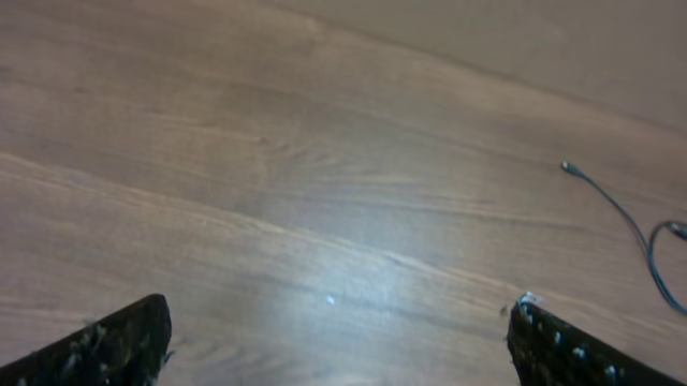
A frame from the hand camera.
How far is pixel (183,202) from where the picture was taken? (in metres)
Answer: Maybe 0.467m.
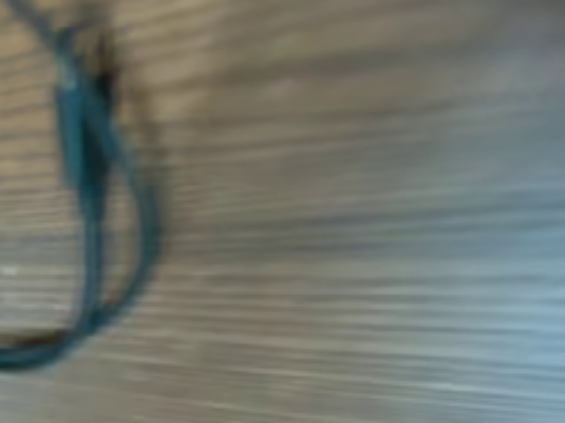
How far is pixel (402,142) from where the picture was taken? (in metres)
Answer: Maybe 0.163m.
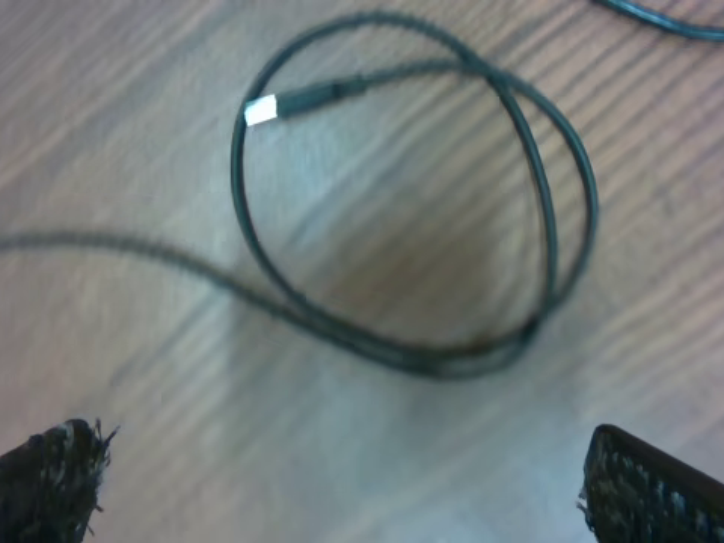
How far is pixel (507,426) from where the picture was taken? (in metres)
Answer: Maybe 0.219m.
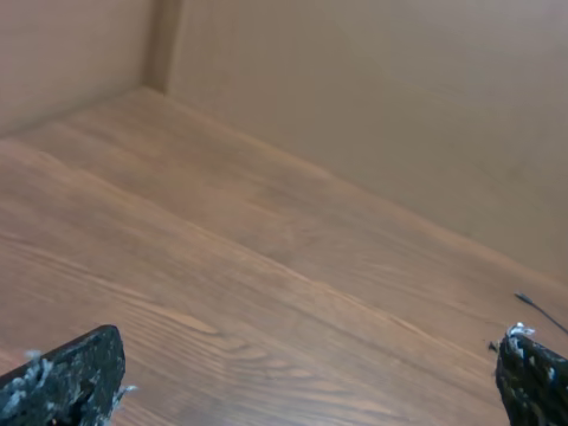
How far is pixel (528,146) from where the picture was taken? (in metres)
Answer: Maybe 0.770m.
